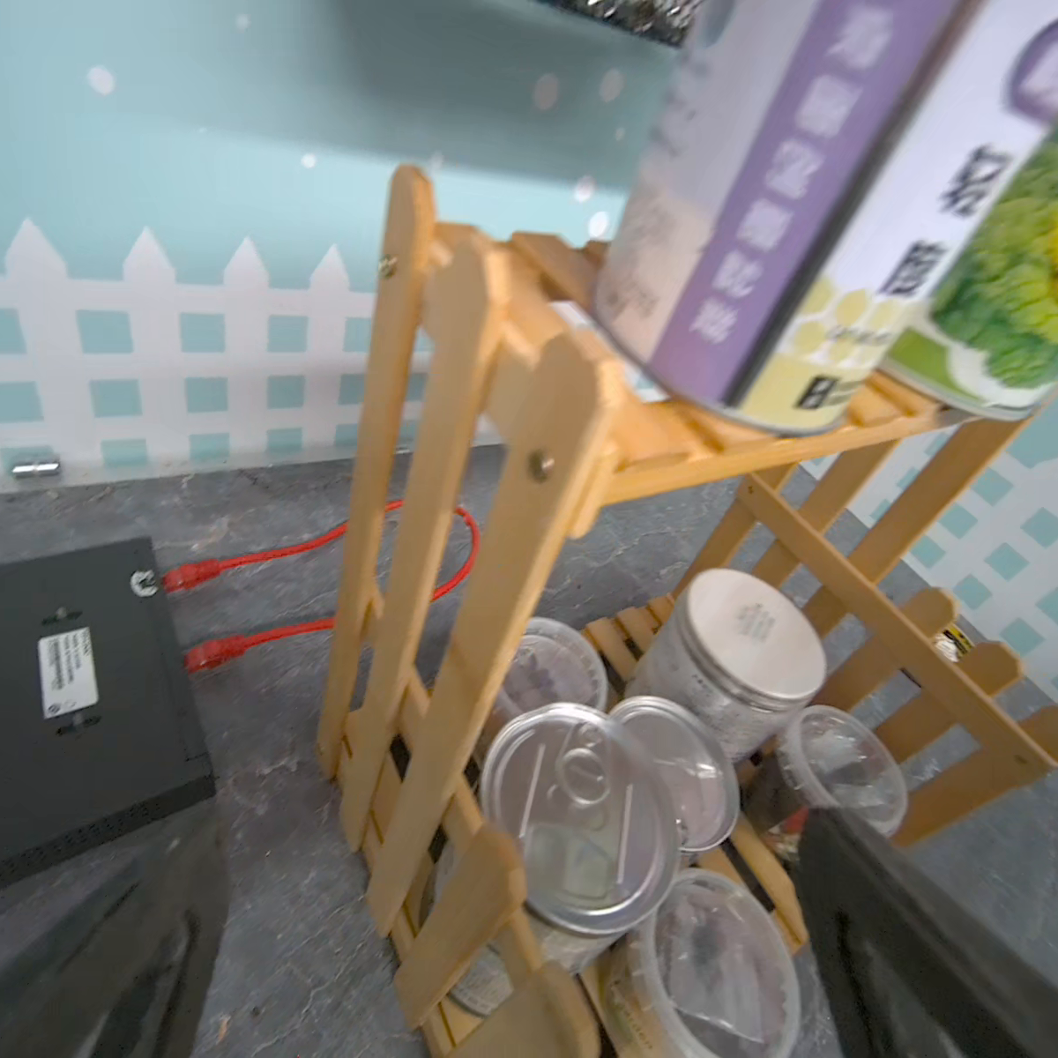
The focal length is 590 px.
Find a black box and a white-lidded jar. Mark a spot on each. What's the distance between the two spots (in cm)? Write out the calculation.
Black box: at (78, 758), depth ≈ 27.7 cm
White-lidded jar: at (736, 659), depth ≈ 31.2 cm
Difference across the image ≈ 32.5 cm
Depth difference = 31.2 − 27.7 = 3.5 cm
Total distance = √(difference across the image² + depth difference²) = √(32.5² + 3.5²) = 32.7 cm
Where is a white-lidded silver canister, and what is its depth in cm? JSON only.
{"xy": [571, 787], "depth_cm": 21.9}
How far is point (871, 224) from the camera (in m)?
0.109
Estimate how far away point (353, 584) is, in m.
0.237
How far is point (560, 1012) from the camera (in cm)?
14.6
